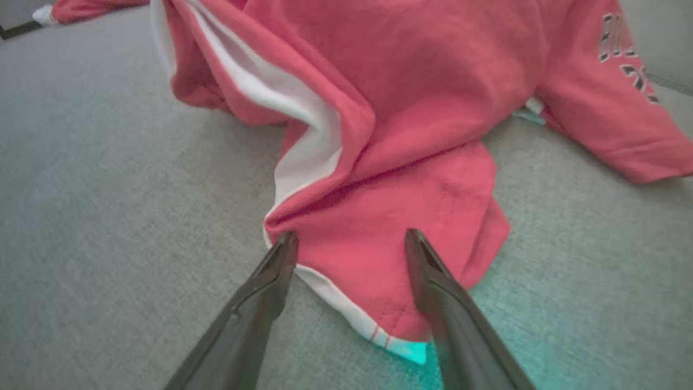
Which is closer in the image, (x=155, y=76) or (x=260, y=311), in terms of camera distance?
(x=260, y=311)

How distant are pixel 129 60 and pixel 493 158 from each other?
0.286 metres

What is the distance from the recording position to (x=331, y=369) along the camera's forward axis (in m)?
0.088

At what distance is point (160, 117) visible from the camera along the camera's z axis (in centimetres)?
16.5

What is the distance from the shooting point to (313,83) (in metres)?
0.099

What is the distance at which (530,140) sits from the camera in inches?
5.67

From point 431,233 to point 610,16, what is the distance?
0.531ft

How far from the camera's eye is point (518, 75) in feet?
0.396

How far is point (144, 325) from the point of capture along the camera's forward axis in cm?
9.9

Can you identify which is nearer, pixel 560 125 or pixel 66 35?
pixel 560 125

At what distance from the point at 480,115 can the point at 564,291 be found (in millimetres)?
77

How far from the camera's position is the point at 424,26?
9.9 centimetres

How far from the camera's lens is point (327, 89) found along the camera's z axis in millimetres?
100

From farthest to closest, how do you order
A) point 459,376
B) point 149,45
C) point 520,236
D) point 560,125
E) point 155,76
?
point 149,45, point 155,76, point 560,125, point 520,236, point 459,376

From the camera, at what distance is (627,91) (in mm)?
126

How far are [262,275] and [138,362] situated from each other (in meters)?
0.061

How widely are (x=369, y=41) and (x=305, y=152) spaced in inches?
2.02

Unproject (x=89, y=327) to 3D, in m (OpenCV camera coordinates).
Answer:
(-0.102, 0.044, 0.101)

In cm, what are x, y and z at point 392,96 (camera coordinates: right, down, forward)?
(2.0, -5.3, 11.7)

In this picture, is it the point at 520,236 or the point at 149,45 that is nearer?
the point at 520,236

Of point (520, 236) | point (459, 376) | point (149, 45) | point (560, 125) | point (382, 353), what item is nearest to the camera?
point (459, 376)

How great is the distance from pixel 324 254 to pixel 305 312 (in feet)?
0.075

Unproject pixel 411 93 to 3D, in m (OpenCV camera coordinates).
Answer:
(0.028, -0.054, 0.116)
